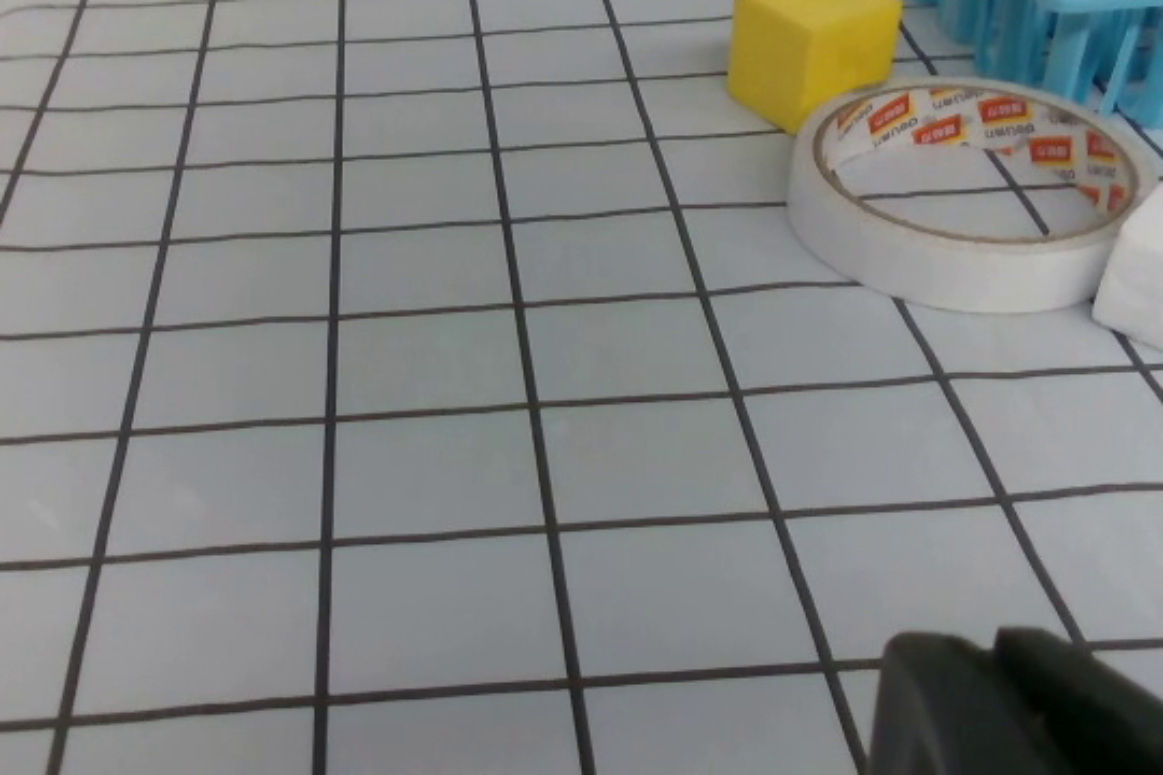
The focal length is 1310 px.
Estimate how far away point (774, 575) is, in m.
0.28
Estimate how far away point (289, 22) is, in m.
0.50
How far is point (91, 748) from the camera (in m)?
0.25
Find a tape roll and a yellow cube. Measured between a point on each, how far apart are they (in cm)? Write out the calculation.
Tape roll: at (959, 188), depth ~ 39.1 cm
Yellow cube: at (817, 46), depth ~ 39.6 cm
Gap in the image plane ~ 6.0 cm
Depth gap = 39.6 - 39.1 = 0.5 cm
Distance = sqrt(gap in the image plane**2 + depth gap**2) = sqrt(6.0**2 + 0.5**2) = 6.0 cm
